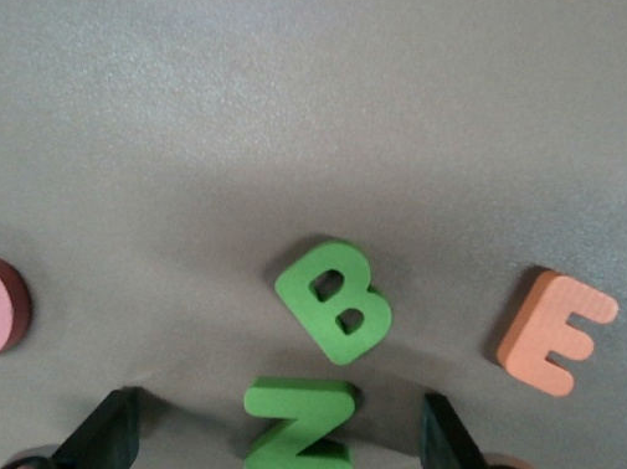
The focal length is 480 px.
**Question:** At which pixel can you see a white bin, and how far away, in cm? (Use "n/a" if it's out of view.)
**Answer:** n/a

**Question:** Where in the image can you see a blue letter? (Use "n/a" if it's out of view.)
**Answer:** n/a

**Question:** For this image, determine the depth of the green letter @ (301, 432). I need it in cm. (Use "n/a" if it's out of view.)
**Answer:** ~13.7 centimetres

